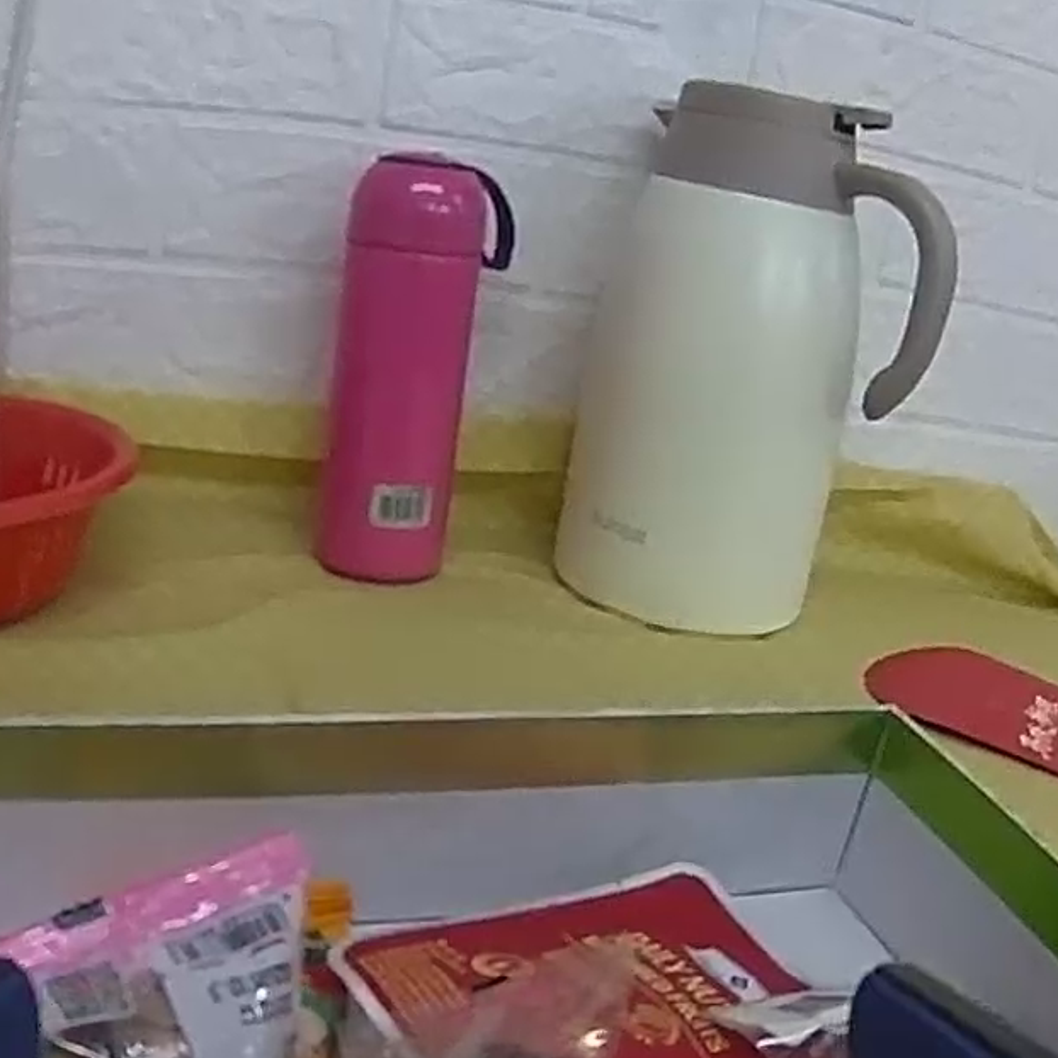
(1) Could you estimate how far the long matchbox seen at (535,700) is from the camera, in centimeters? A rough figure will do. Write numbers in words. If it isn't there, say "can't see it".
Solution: can't see it
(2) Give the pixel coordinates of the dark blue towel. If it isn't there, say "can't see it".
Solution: can't see it
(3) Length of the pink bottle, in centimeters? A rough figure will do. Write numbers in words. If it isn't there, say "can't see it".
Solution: twenty centimetres
